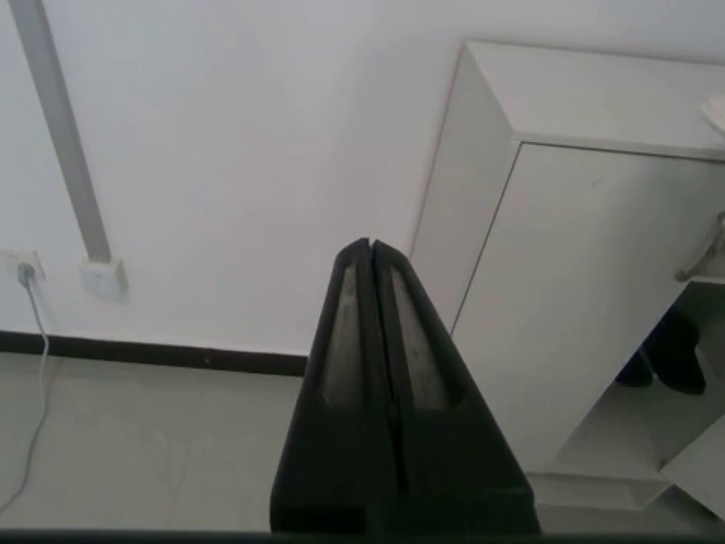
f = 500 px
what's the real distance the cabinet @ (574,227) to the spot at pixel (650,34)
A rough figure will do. Approximately 34 cm.
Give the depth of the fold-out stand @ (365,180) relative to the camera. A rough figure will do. The camera can't see the fold-out stand from here.
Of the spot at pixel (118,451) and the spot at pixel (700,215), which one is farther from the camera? The spot at pixel (118,451), by depth.
